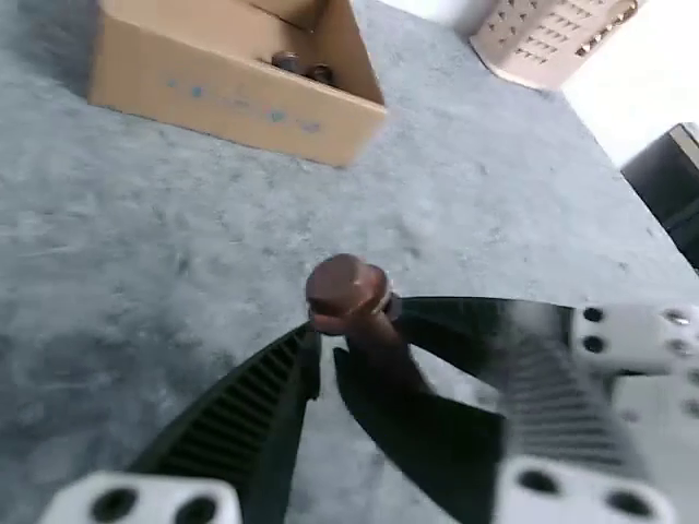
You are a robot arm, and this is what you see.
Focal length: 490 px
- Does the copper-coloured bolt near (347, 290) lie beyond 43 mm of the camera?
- yes
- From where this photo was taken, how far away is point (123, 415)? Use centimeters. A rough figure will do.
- about 17 cm
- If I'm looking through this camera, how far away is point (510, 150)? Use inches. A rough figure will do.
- about 19 in
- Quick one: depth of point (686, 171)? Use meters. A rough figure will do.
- about 1.10 m
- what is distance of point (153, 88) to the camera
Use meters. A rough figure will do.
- about 0.24 m
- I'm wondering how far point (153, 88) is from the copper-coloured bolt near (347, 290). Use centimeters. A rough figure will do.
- about 19 cm
